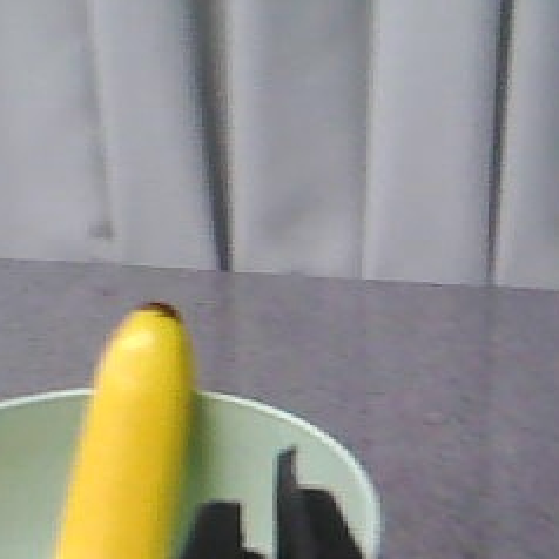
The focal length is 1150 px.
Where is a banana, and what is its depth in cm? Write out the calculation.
Location: (116, 531)
Edges: (63, 515), (170, 540)
Size in pixels = sqrt((170 - 63)^2 + (540 - 515)^2) = 110 px
Actual size ≈ 3.8 cm
Depth = focal length * actual size / size in pixels = 1150 * 3.8 / 110 = 39.7 cm
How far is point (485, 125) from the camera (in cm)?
76.5
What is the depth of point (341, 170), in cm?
81.9
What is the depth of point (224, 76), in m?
0.823
